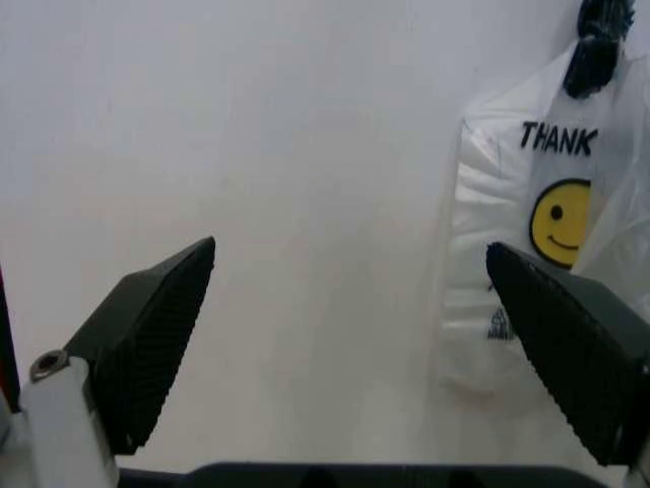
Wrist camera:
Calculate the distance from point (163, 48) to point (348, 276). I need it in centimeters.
roughly 33.3 centimeters
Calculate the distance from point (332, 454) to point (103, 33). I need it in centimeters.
roughly 55.5 centimeters
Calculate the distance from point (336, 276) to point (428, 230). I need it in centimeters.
roughly 13.5 centimeters
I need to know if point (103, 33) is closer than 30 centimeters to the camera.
no
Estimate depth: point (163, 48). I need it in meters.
roughly 0.419 meters
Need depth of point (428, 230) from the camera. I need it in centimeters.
roughly 45.2 centimeters
